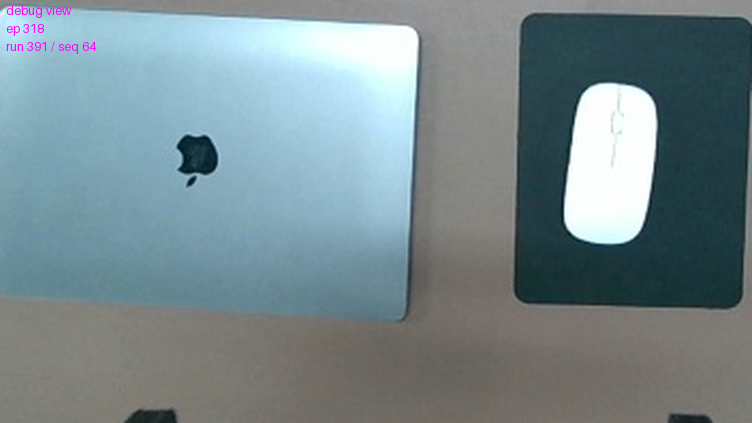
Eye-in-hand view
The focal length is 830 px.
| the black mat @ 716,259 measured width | 16.5 cm |
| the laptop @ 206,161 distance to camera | 59.0 cm |
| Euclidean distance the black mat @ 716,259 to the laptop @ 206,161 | 37.1 cm |
